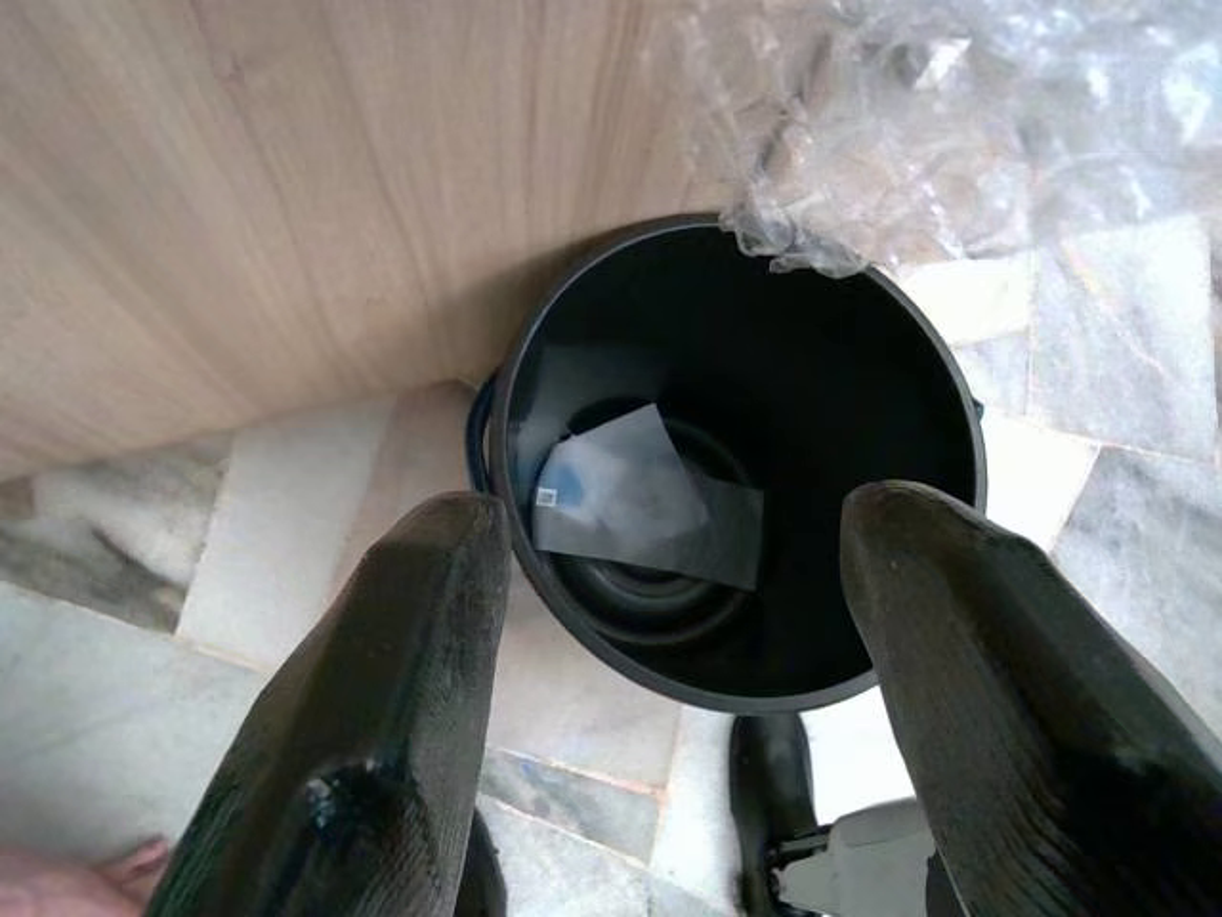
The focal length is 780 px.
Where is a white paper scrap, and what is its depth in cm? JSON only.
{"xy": [642, 501], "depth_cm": 68.9}
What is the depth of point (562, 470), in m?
0.68
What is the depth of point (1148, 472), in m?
0.81
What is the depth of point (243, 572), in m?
0.66
